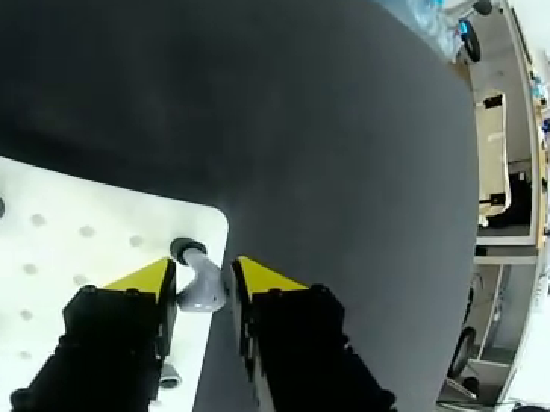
> Roughly how far is the point seen at column 202, row 287 from the point seen at column 187, row 249 in the actual scene, in cm? No need to be exact.
2
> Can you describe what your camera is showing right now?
I'm looking at a dark grey surface with part of a white board on it, marked with rows of small round spots. My two black and yellow gripper fingers are around a small pale grey object with a dark end. Shelves or furniture and some assorted items are visible along the right edge.
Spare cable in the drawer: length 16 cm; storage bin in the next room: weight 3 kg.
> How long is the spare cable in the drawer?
The spare cable in the drawer is 16 cm long.
> How far is it from the surface at column 208, row 193 over to the surface at column 41, row 0, in cm? No need to be exact.
11
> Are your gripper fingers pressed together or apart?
My gripper fingers are apart, with a small pale grey object between them.
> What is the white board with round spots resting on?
The white board is resting on a dark grey surface.
